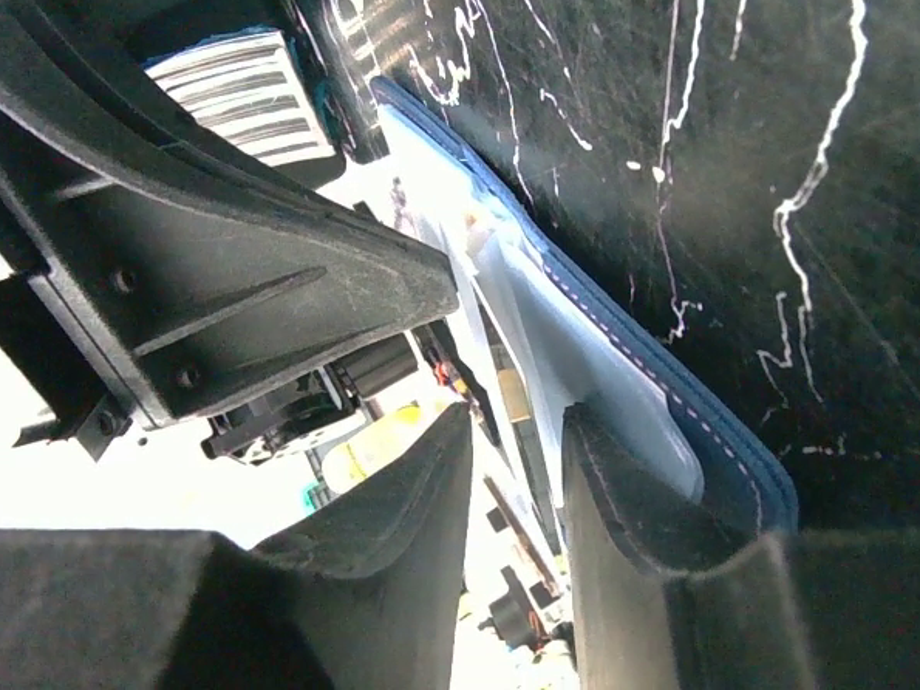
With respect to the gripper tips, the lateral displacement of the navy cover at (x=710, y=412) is 28 millimetres right.
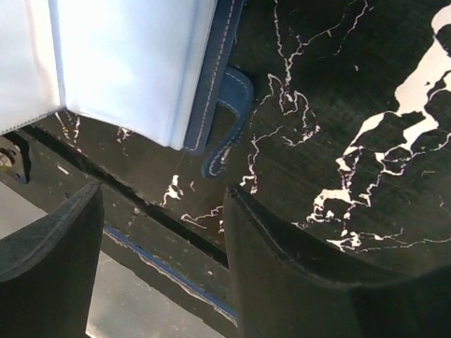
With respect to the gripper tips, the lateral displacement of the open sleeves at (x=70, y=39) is 42 millimetres left.
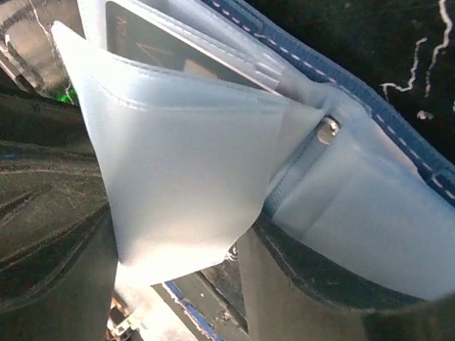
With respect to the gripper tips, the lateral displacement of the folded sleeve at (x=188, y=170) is 3 millimetres right.
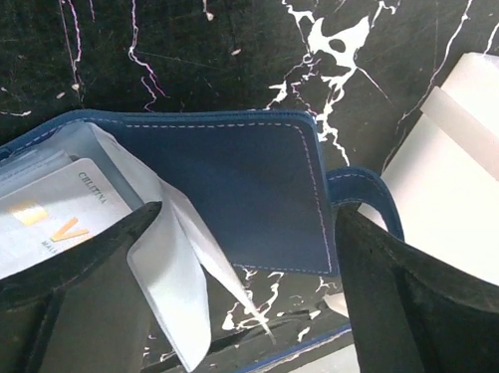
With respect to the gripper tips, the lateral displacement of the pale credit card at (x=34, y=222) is 73 millimetres left.
